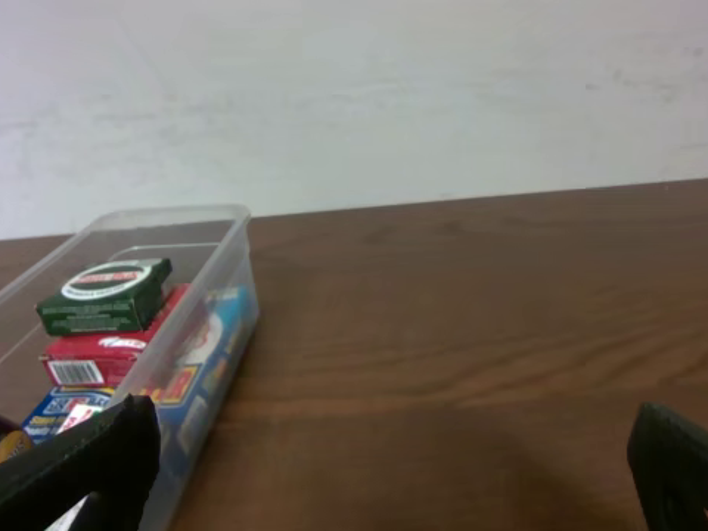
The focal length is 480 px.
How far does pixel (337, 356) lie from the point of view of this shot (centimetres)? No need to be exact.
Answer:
38 cm
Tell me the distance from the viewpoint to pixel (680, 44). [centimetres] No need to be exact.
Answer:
51 cm
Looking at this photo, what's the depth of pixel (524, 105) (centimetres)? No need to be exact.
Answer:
55 cm
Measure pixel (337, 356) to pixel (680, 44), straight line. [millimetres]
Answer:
520 mm
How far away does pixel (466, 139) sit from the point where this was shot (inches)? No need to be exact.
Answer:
22 in
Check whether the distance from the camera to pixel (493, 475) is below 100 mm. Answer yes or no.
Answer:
no
